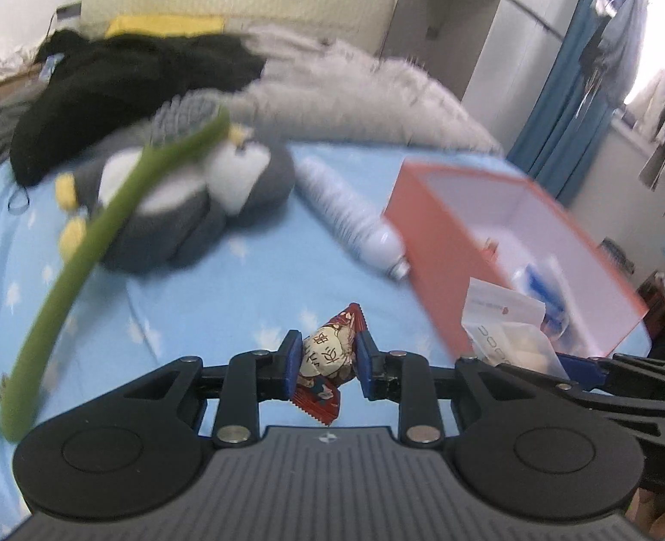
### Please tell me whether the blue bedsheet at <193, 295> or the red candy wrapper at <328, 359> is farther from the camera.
The blue bedsheet.

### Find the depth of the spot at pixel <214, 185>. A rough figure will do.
Approx. 14 in.

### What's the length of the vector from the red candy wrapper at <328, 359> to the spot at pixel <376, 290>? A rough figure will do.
Approx. 10 in.

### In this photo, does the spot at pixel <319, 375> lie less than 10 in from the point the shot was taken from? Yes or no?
Yes.

